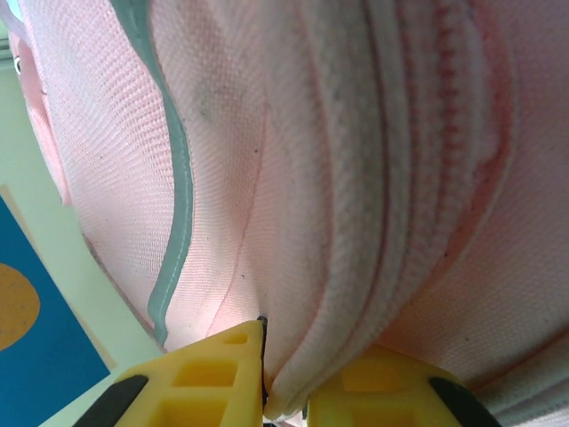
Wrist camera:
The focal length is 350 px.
From where the picture was taken, the spot at pixel <28, 382> is about 60.3 centimeters away.
From the look of it, the spot at pixel <22, 367> is 60.2 centimeters from the camera.
From the viewpoint of this photo, the spot at pixel <52, 353> is 62.9 centimeters away.
From the look of it, the spot at pixel <493, 398> is 6.9 centimeters from the camera.
